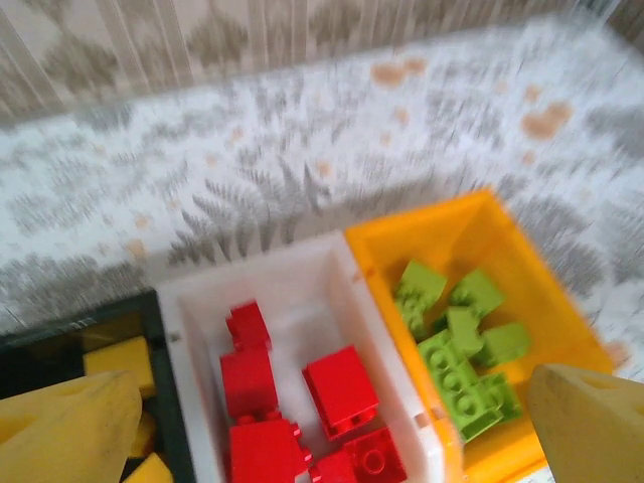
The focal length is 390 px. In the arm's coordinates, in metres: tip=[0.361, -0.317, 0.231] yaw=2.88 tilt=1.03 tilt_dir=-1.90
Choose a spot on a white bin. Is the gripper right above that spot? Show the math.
White bin: at (302, 282)
Spot straight below the gripper: (303, 452)
Offset right in the image ≈ -0.003 m
Offset up in the image ≈ 0.105 m
Image right, in the arm's axes = (cos(yaw), sin(yaw)) = (cos(2.88), sin(2.88)) = (-0.966, 0.259)
Image up, in the arm's axes = (-sin(yaw), cos(yaw)) = (-0.259, -0.966)
Move = offset right · image right + offset up · image up = -0.003 · (-0.966, 0.259) + 0.105 · (-0.259, -0.966) = (-0.024, -0.102) m
New position = tip + move = (0.361, -0.317) + (-0.024, -0.102) = (0.337, -0.419) m
Length of the move = √((-0.024)² + (-0.102)²) = 0.105 m
Lined up (within 0.02 m)? 0.105 ≥ 0.02, so no
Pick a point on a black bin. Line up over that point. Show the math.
Black bin: at (167, 403)
Spot straight below the gripper: (303, 452)
Offset right in the image ≈ -0.073 m
Offset up in the image ≈ 0.019 m
Image right, in the arm's axes = (cos(yaw), sin(yaw)) = (cos(2.88), sin(2.88)) = (-0.966, 0.259)
Image up, in the arm's axes = (-sin(yaw), cos(yaw)) = (-0.259, -0.966)
Move = offset right · image right + offset up · image up = -0.073 · (-0.966, 0.259) + 0.019 · (-0.259, -0.966) = (0.066, -0.037) m
New position = tip + move = (0.361, -0.317) + (0.066, -0.037) = (0.427, -0.354) m
Length of the move = √(0.066² + (-0.037)²) = 0.076 m
Already lined up (within 0.02 m)? 0.076 ≥ 0.02, so no
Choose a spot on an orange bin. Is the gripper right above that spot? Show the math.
Orange bin: at (483, 231)
Spot straight below the gripper: (303, 452)
Offset right in the image ≈ 0.131 m
Offset up in the image ≈ 0.144 m
Image right, in the arm's axes = (cos(yaw), sin(yaw)) = (cos(2.88), sin(2.88)) = (-0.966, 0.259)
Image up, in the arm's axes = (-sin(yaw), cos(yaw)) = (-0.259, -0.966)
Move = offset right · image right + offset up · image up = 0.131 · (-0.966, 0.259) + 0.144 · (-0.259, -0.966) = (-0.164, -0.105) m
New position = tip + move = (0.361, -0.317) + (-0.164, -0.105) = (0.197, -0.422) m
Length of the move = √((-0.164)² + (-0.105)²) = 0.195 m
Lined up (within 0.02 m)? 0.195 ≥ 0.02, so no
